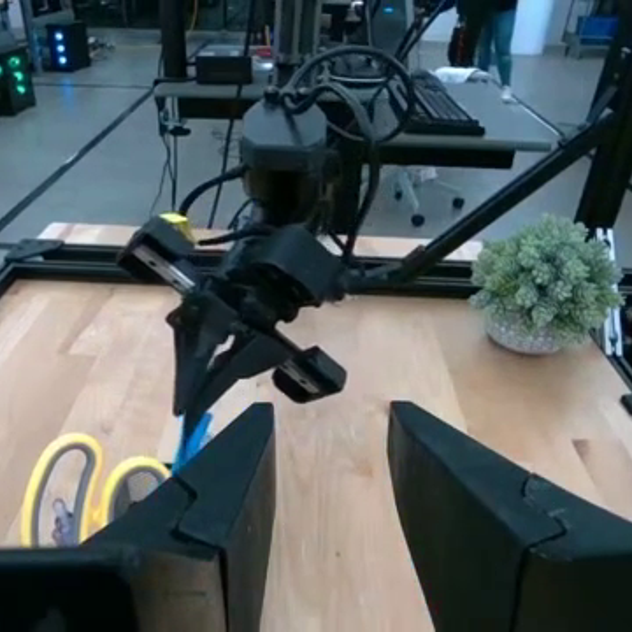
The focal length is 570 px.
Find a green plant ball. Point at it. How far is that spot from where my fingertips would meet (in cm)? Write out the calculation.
Where the fingertips would meet: at (327, 421), depth ≈ 11.0 cm
Green plant ball: at (550, 283), depth ≈ 55.4 cm
Ahead = object depth − fingertip depth = 55.4 − 11.0 = 44.4 cm
Right of the fingertips ≈ 25.9 cm
Down from the fingertips ≈ -5.7 cm
Straight-line distance = √(ahead² + right² + down²) = √(44.4² + 25.9² + (-5.7)²) = 51.7 cm
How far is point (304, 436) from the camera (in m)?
0.52
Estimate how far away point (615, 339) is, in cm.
64.4
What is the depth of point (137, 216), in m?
3.04
